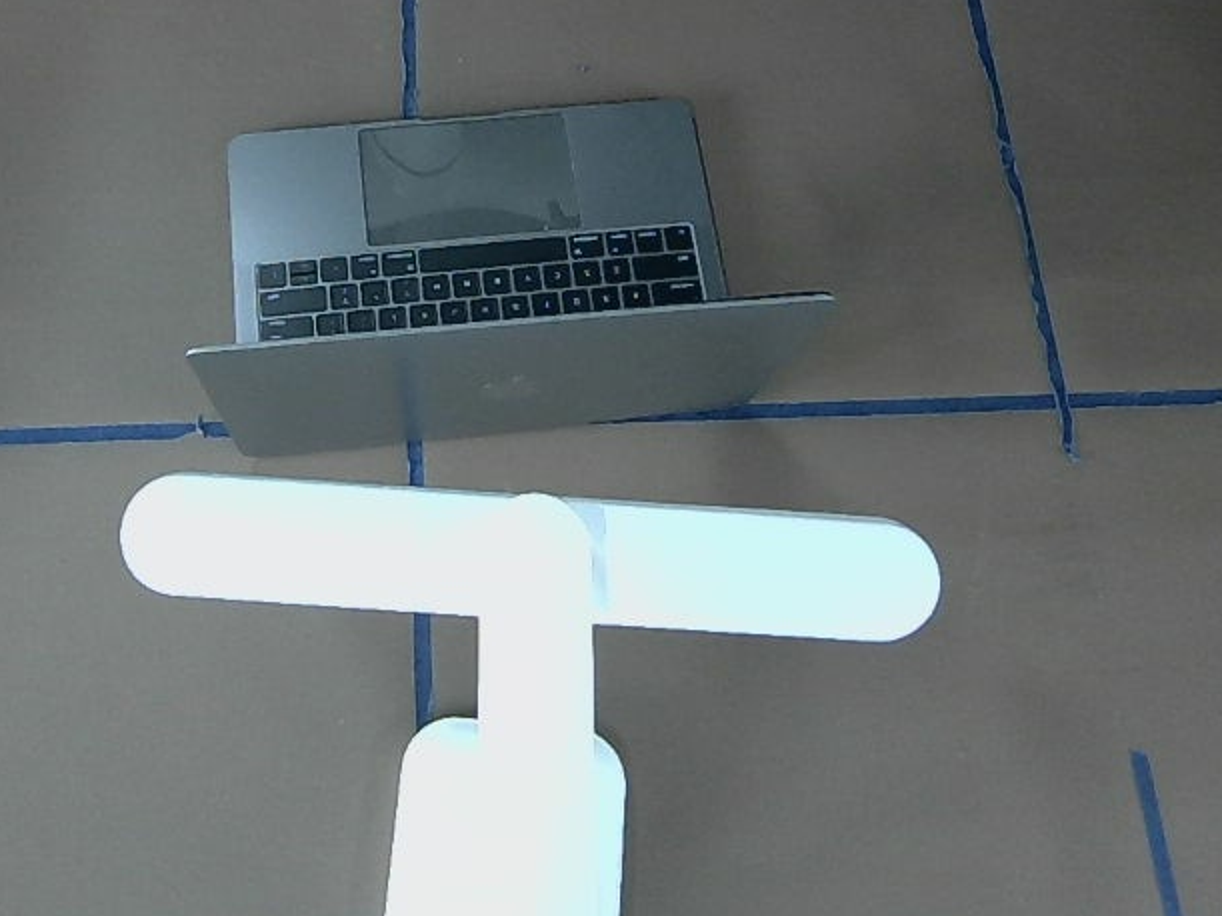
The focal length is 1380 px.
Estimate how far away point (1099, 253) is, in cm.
90.5
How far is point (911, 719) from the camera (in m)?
0.78
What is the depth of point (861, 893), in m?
0.74
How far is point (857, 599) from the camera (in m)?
0.46
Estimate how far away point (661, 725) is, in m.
0.77
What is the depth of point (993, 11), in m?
0.97
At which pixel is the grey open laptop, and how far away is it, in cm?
(345, 307), 85.2 cm
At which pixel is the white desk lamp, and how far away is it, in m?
(507, 841), 0.423 m
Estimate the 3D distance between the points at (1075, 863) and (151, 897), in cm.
49.4
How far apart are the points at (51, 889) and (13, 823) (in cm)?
4.0
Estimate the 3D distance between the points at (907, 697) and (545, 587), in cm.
41.2
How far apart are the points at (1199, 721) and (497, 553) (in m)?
0.54
